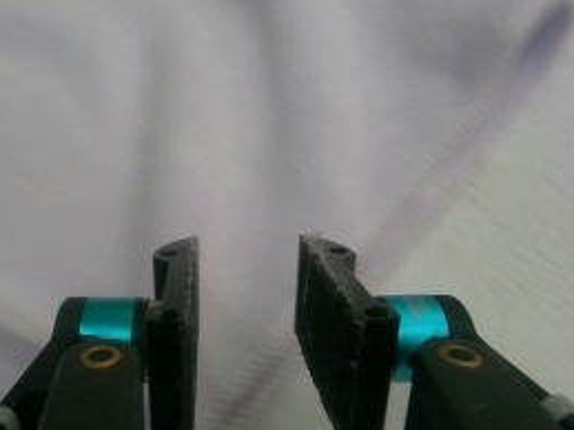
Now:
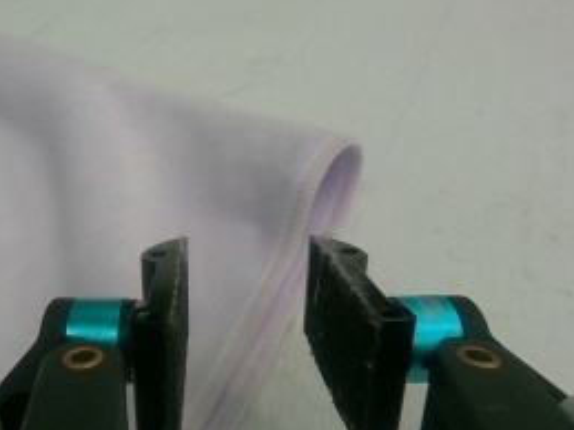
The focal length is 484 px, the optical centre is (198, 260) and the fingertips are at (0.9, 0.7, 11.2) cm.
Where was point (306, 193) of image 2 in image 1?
[512, 48]
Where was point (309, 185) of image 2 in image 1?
[516, 40]
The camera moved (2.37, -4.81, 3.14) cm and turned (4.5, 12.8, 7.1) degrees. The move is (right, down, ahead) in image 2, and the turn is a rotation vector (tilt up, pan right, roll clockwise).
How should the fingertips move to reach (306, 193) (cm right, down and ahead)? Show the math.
Same point in image 1: (512, 48)
Lens distortion: small
With the camera's turn undone = (512, 48) rotated by (-4.5, -12.8, -7.1) degrees = (348, 84)
Parallax in y = 84 - 193 = -109 px
Pixels from centre = 84 - 260 = -176 px
Depth = (focal length * move down - pixels from centre * move ahead) / parallax = (484 * (-4.81) - (-176) * 3.14) / (-109) = (-2328.04 - (-552.64)) / (-109) = -1775.4 / (-109) = 16.3 cm
Right of the camera = (x - centre x) * depth / focal length = (306 - 198) * 16.3 / 484 = 3.6 cm
Down from the camera = (y - centre y) * depth / focal length = (193 - 260) * 16.3 / 484 = -2.3 cm
Offset = (right, down, depth) - fingertips = (3.6, -2.3, 16.3) - (0.9, 0.7, 11.2) = (2.7, -3.0, 5.1) cm
Between the fingers? no
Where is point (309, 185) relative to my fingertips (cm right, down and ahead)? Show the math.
Same point in image 1: (516, 40)
Lens distortion: small
With the camera's turn undone = (516, 40) rotated by (-4.5, -12.8, -7.1) degrees = (350, 78)
Parallax in y = 78 - 185 = -107 px
Pixels from centre = 78 - 260 = -182 px
Depth = (focal length * move down - pixels from centre * move ahead) / parallax = (484 * (-4.81) - (-182) * 3.14) / (-107) = (-2328.04 - (-571.48)) / (-107) = -1756.56 / (-107) = 16.4 cm
Right of the camera = (x - centre x) * depth / focal length = (309 - 198) * 16.4 / 484 = 3.8 cm
Down from the camera = (y - centre y) * depth / focal length = (185 - 260) * 16.4 / 484 = -2.5 cm
Offset = (right, down, depth) - fingertips = (3.8, -2.5, 16.4) - (0.9, 0.7, 11.2) = (2.9, -3.2, 5.2) cm
Between the fingers? no
